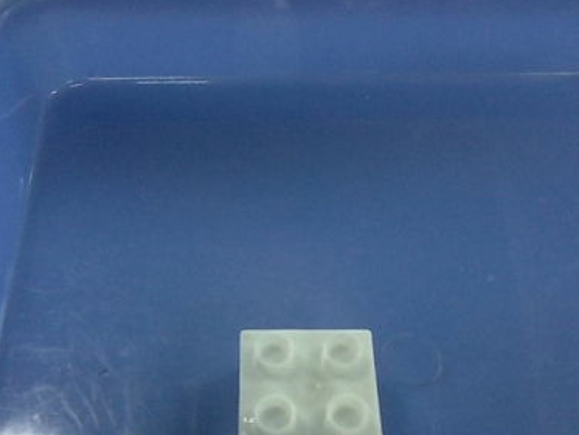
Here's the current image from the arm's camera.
Point (329, 365) and point (472, 101): how much farther off is the second one?
1. 0.092 metres
2. 0.154 metres
1. 0.092 metres
What distance separates point (393, 316) from the camera?
1. 0.131 metres
2. 0.201 metres
2. 0.201 metres
Calculate the distance from point (266, 100) to point (443, 83).
1. 0.065 metres
2. 0.110 metres
3. 0.186 metres
1. 0.065 metres
Is point (443, 83) nearer to the camera than point (436, 375), or the other way round?
1. point (443, 83)
2. point (436, 375)
2. point (436, 375)
the depth at point (266, 100)?
1. 0.097 metres
2. 0.157 metres
3. 0.417 metres
4. 0.256 metres
4. 0.256 metres
What's the camera's distance to point (385, 160)?
1. 0.581 metres
2. 0.239 metres
3. 0.373 metres
2. 0.239 metres
